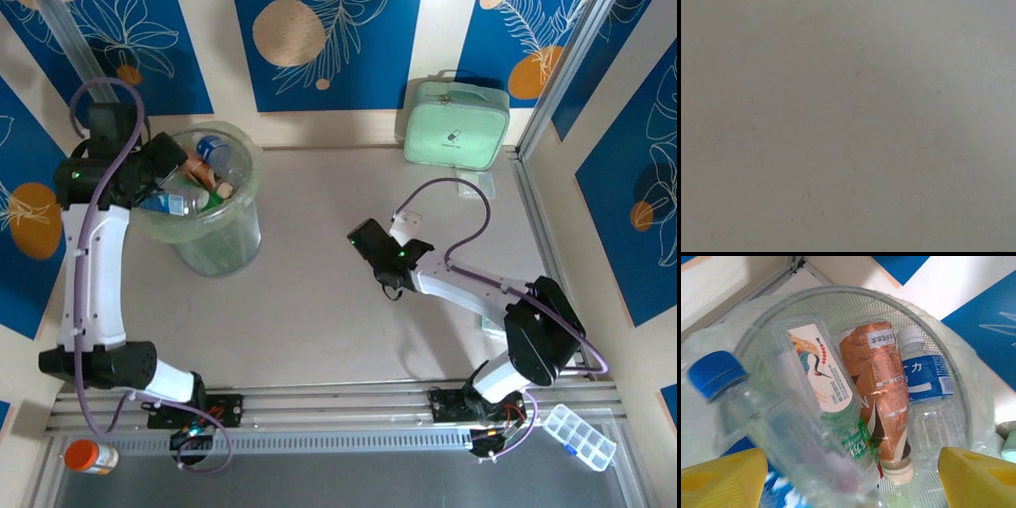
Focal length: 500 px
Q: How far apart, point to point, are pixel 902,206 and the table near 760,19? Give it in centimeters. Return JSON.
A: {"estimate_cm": 11.3}
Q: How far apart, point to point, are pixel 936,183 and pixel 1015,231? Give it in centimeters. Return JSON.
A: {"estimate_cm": 3.6}
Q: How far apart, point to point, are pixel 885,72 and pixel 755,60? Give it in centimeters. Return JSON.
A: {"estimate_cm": 6.2}
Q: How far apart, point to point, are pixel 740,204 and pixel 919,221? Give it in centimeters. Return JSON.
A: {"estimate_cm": 7.7}
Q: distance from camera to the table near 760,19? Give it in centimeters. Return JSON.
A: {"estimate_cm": 24.9}
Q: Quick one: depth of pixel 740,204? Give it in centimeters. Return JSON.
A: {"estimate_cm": 22.1}
